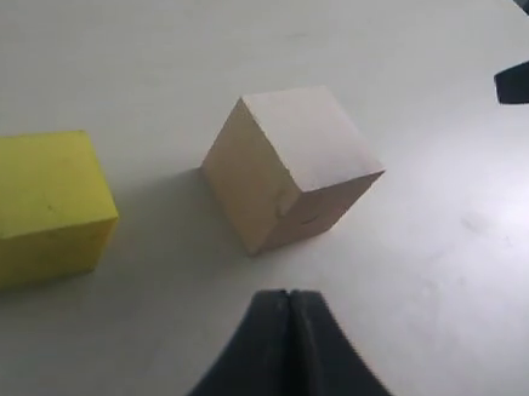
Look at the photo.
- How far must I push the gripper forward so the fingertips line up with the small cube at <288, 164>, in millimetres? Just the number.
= 245
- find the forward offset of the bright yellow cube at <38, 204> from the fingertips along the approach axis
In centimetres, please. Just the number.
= 17.7
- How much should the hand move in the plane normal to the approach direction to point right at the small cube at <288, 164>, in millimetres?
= left 1, down 49
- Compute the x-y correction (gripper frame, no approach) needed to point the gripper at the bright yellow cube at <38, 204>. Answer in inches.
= left 5.0, down 1.8
